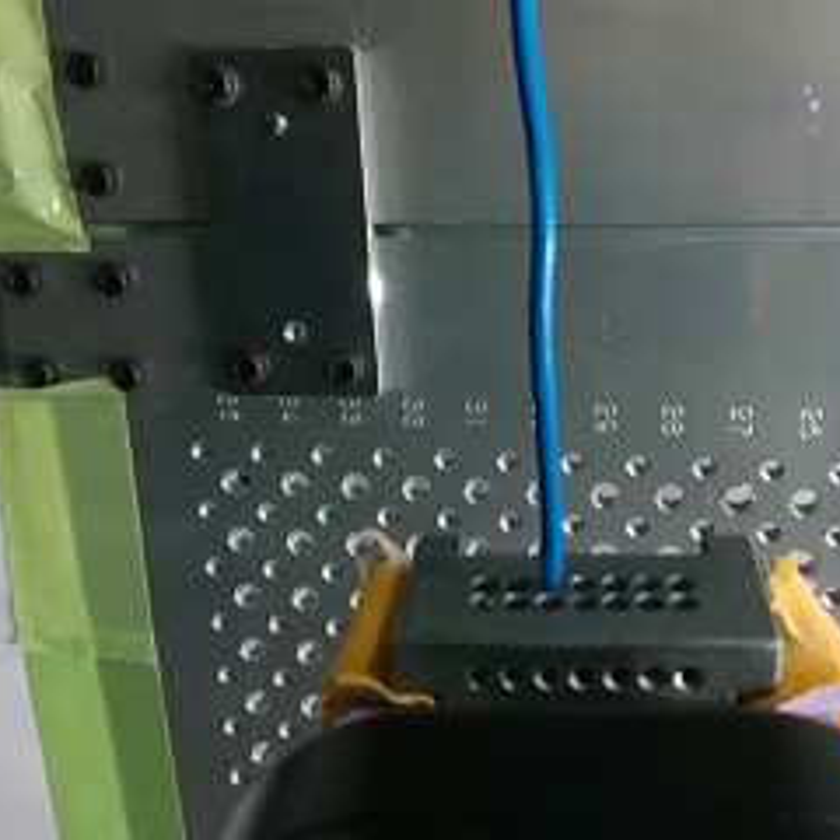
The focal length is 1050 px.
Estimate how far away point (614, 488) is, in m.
0.32
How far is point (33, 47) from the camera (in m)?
0.30
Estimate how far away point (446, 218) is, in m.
0.30
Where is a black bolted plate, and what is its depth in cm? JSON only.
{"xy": [281, 211], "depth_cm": 30.7}
